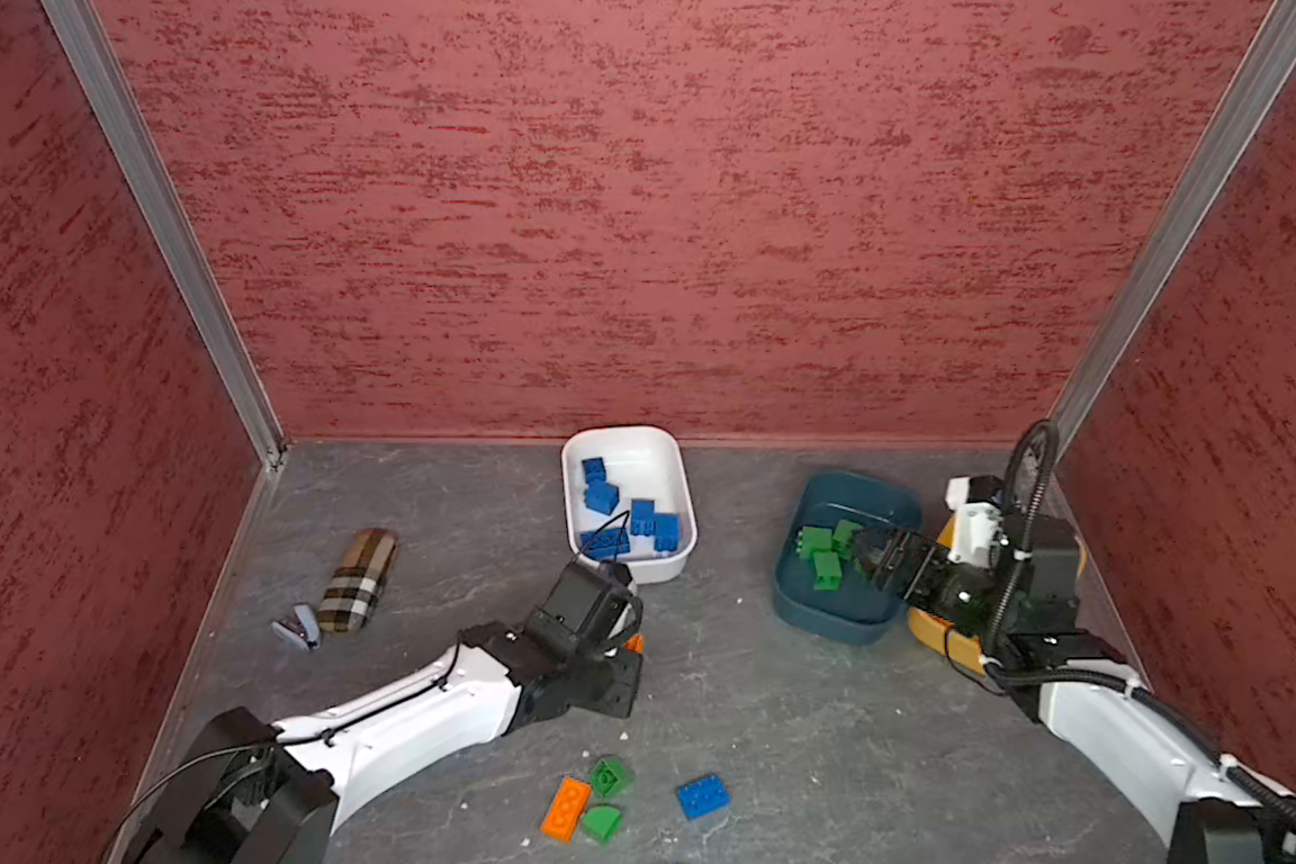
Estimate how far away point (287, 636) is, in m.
1.009
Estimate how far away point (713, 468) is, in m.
1.215
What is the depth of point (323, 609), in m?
1.030
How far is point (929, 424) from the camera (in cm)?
123.6
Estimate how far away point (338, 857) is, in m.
0.859
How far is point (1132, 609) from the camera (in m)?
1.082
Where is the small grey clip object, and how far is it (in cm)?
(300, 631), 100.9 cm
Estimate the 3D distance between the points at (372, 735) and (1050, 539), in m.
0.554
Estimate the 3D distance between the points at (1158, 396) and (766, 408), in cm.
49.9
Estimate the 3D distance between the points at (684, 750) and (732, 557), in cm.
28.6
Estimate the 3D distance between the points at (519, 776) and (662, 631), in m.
0.253
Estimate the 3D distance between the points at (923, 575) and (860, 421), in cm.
50.8
